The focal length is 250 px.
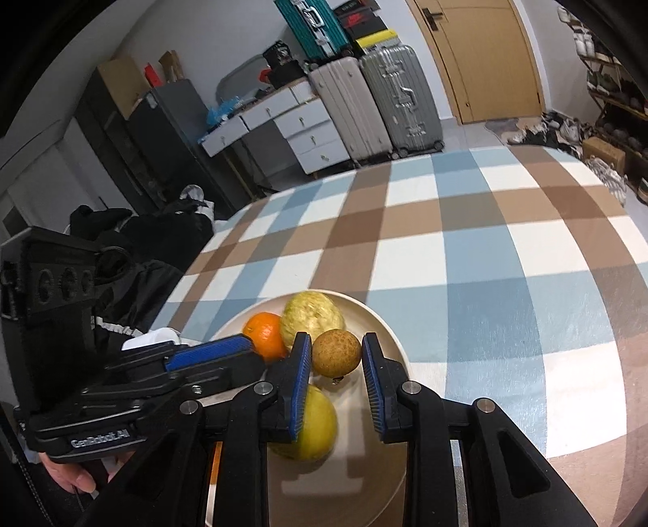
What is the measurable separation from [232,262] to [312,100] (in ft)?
4.806

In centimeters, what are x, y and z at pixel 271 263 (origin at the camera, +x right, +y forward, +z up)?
(-8.4, 32.2, 2.4)

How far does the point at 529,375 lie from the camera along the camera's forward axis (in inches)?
4.35

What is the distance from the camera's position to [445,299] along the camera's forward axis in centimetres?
17.7

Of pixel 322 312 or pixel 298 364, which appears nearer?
pixel 298 364

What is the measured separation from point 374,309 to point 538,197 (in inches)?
8.89

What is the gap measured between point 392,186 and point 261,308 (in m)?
0.240

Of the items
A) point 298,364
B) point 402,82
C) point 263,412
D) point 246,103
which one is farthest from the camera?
point 246,103

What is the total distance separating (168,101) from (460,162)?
2.241 meters

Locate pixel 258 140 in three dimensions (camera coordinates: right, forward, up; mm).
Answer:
(-696, 1905, 1269)

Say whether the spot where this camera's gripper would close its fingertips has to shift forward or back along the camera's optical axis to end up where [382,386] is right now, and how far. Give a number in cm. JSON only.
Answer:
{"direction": "back", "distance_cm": 5.0}

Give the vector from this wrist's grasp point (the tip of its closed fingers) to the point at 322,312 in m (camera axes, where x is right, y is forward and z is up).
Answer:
(-0.009, 0.030, 0.016)

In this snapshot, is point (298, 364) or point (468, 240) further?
point (468, 240)

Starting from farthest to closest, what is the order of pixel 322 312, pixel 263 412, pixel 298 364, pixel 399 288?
pixel 399 288 → pixel 322 312 → pixel 298 364 → pixel 263 412

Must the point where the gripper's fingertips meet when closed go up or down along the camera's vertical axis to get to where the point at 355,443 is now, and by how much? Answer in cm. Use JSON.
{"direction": "down", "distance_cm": 6.3}

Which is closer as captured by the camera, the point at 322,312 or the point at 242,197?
the point at 322,312

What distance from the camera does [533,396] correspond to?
0.101m

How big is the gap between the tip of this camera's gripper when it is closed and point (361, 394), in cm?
4.6

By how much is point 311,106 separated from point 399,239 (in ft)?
5.103

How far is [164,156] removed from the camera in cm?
159.8

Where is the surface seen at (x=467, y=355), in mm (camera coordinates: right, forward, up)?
(86, 141, -48)

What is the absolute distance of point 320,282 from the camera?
251mm

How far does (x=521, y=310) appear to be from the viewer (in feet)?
0.460

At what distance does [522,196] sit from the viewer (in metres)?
0.208

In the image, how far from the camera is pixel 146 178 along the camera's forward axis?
1887mm

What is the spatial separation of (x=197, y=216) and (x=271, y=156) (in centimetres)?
156.7

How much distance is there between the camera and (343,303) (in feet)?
0.593
